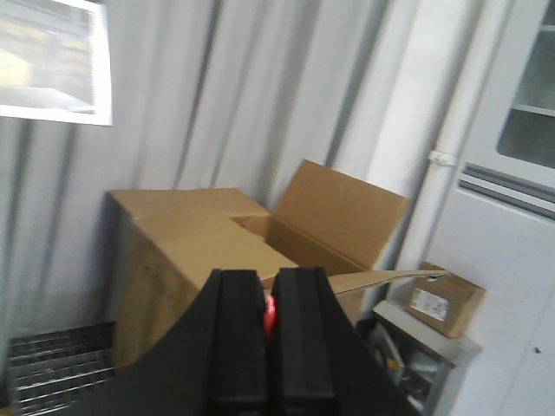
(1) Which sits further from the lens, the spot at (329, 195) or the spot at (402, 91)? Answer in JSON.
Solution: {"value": "spot at (402, 91)"}
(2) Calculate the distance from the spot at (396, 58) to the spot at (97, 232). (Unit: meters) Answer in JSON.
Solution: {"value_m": 1.21}
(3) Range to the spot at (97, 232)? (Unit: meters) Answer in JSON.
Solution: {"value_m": 1.34}
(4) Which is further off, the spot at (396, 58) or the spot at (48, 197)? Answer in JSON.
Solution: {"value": "spot at (396, 58)"}
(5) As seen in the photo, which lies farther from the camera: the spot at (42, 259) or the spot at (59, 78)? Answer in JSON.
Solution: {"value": "spot at (42, 259)"}
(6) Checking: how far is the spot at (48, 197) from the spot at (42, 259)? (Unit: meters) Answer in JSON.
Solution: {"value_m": 0.21}
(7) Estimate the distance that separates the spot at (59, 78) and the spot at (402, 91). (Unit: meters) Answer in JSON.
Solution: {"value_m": 1.32}
